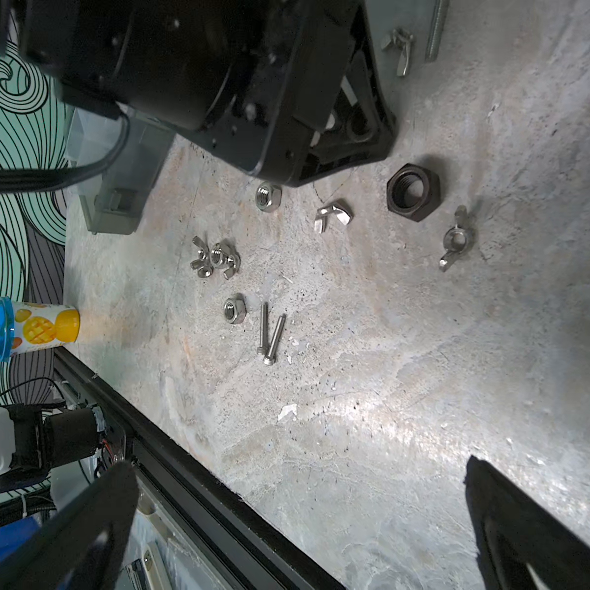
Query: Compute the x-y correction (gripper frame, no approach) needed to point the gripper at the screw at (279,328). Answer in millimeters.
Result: Left by 10 mm, then down by 41 mm.
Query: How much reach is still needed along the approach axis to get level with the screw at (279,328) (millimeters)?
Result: 141 mm.
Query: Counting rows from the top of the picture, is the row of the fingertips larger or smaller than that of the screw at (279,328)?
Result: Larger.
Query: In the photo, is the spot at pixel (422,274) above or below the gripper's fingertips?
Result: Above.
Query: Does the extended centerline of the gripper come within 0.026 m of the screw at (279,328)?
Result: No.
